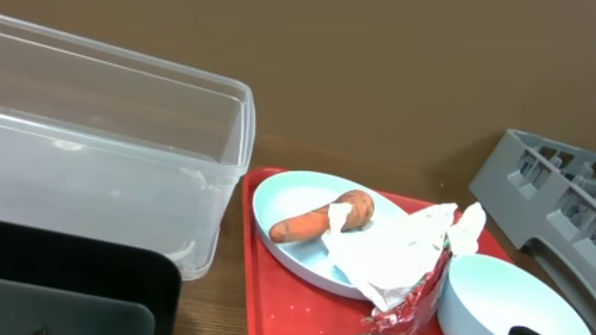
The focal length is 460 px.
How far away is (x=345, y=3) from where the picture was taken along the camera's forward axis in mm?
556

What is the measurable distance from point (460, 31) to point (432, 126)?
132mm

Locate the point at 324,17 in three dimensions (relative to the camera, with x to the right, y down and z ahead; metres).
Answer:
(0.032, -0.181, 0.561)

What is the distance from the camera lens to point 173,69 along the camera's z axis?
0.430 m

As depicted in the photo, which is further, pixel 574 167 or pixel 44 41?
pixel 574 167

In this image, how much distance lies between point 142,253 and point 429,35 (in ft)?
1.503

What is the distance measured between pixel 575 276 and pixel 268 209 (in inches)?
13.04

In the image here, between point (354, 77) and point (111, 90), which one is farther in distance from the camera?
point (354, 77)

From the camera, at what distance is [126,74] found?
432mm

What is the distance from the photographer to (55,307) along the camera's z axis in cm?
27.7

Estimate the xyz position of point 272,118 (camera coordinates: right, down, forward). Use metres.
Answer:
(-0.035, -0.066, 0.619)

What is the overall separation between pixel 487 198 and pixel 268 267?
391mm

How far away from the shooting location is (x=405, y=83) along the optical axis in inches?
24.21

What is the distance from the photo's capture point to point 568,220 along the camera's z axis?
1.671 feet

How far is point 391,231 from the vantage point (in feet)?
1.323

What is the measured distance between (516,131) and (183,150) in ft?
1.547

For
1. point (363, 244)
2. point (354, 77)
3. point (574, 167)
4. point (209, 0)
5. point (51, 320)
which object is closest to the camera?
point (51, 320)

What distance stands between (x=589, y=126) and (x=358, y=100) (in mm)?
357

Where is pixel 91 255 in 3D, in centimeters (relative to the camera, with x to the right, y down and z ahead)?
(-13.2, 5.6, 28.4)

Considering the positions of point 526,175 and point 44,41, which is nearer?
point 44,41

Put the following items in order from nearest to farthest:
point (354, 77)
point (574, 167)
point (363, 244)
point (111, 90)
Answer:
point (363, 244)
point (111, 90)
point (354, 77)
point (574, 167)

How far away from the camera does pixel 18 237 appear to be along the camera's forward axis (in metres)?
0.273

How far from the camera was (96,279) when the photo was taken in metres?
0.290
